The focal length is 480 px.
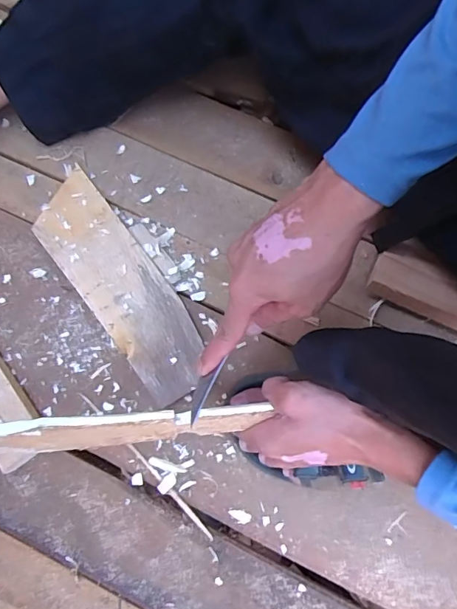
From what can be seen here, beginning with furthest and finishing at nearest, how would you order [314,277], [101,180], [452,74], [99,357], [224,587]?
1. [101,180]
2. [99,357]
3. [224,587]
4. [314,277]
5. [452,74]

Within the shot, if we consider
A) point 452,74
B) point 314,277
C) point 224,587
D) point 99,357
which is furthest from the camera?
point 99,357

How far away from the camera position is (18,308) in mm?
538

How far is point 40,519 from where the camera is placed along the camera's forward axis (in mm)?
477

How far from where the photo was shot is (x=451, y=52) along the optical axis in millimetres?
270

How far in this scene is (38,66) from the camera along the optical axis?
20.17 inches

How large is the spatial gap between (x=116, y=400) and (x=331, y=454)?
24.1 cm

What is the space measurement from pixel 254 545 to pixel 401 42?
1.556ft

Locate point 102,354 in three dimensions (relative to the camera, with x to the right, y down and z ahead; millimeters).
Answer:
(-137, 55, 523)

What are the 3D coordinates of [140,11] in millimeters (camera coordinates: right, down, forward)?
(-82, -275, 450)

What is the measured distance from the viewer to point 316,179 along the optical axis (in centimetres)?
31.9

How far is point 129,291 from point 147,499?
0.215 meters

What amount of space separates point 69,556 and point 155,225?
35.9 centimetres

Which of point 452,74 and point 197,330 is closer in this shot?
point 452,74

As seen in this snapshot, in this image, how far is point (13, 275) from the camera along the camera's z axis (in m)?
0.547

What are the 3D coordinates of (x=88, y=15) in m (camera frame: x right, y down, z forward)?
(-0.135, -0.279, 0.462)

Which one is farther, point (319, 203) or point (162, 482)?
point (162, 482)

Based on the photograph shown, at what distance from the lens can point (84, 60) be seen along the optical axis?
499 millimetres

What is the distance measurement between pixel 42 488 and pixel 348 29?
1.678 feet

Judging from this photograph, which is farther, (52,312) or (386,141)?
(52,312)

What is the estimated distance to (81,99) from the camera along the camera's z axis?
541mm

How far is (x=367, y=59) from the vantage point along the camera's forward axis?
40.5 cm

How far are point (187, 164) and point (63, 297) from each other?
0.216 meters
